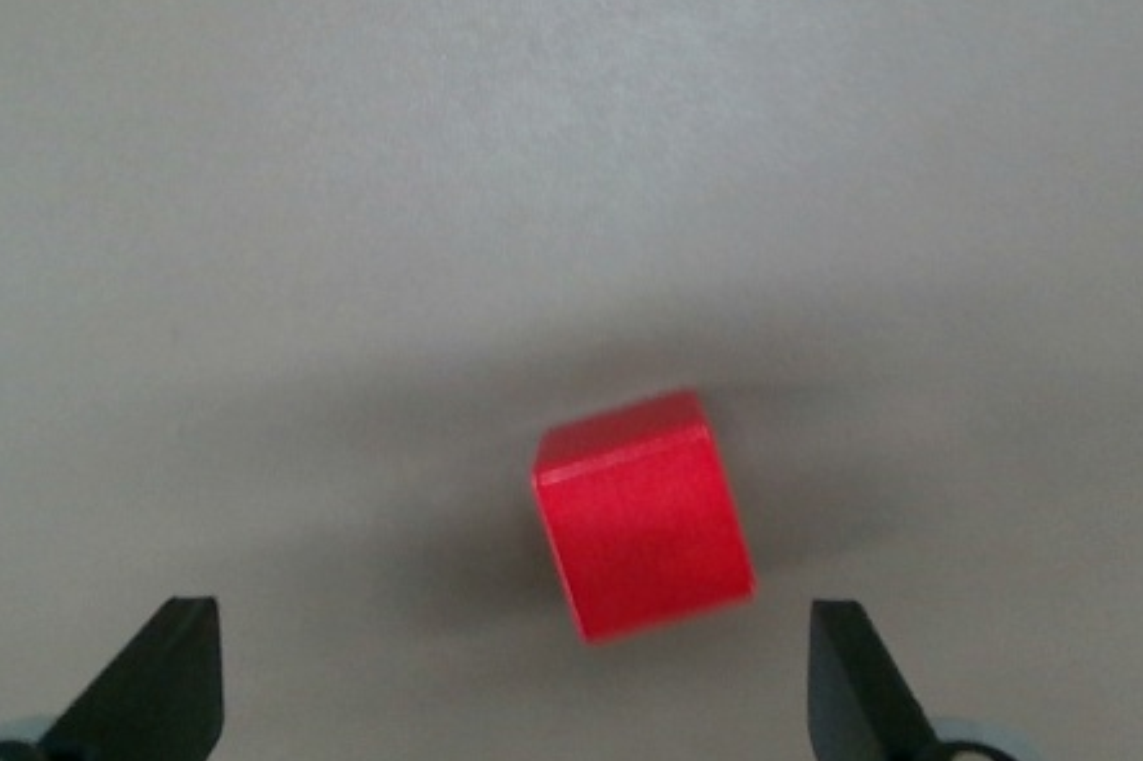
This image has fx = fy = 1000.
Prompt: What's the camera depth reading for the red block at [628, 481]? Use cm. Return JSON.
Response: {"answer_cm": 26.0}

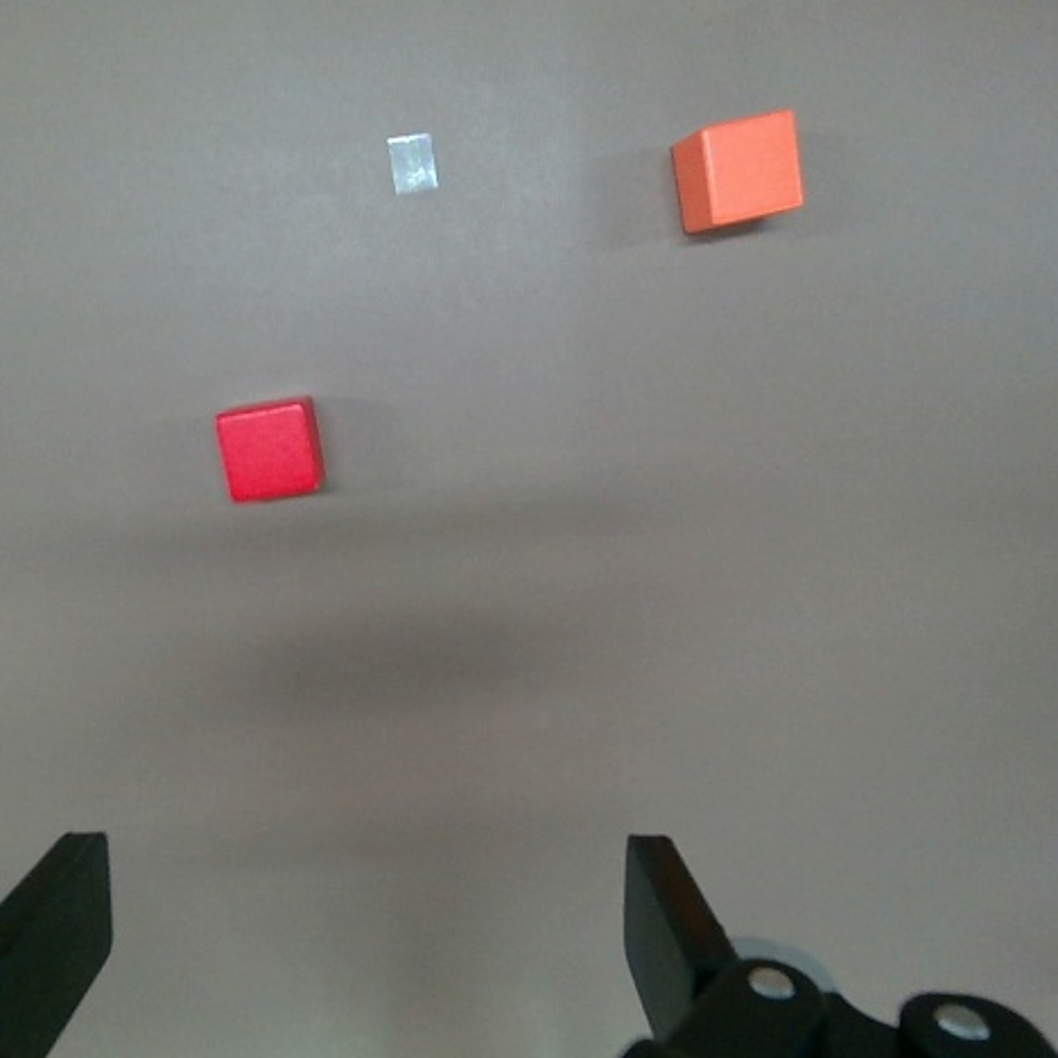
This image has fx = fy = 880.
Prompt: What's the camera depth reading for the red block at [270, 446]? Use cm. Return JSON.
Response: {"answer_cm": 47.2}

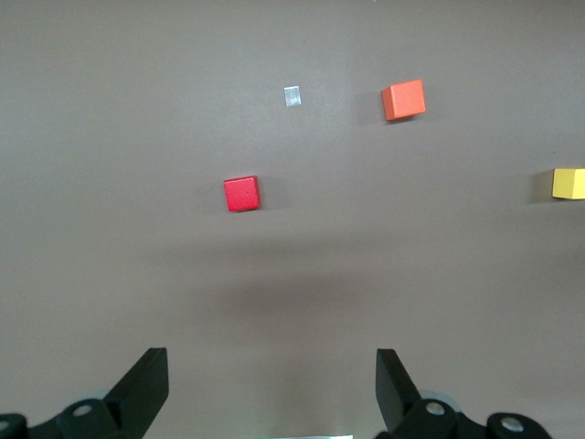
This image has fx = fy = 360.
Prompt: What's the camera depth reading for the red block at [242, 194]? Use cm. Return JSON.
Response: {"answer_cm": 55.6}

